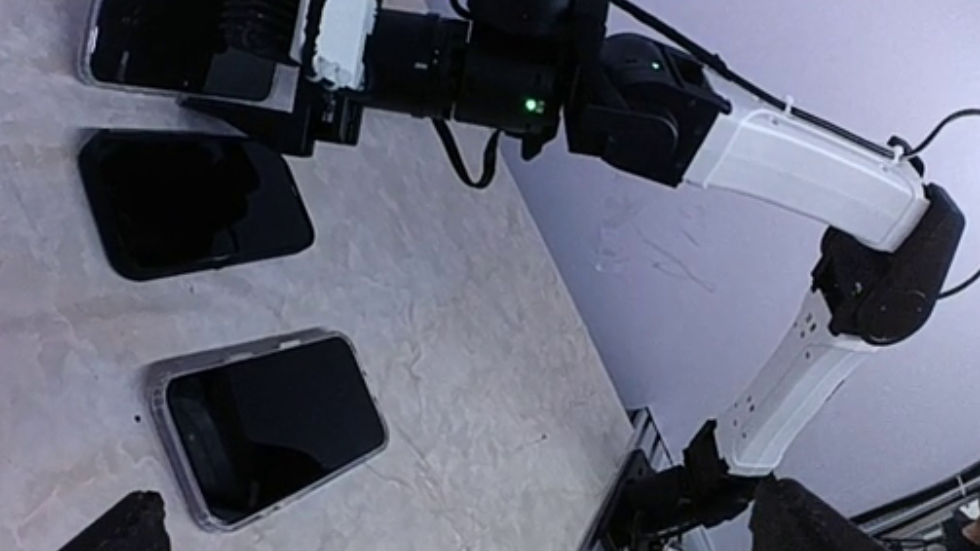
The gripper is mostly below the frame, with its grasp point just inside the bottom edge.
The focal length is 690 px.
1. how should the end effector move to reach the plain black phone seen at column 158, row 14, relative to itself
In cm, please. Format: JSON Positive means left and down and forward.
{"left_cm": 15.3, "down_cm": -2.6, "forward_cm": 27.5}
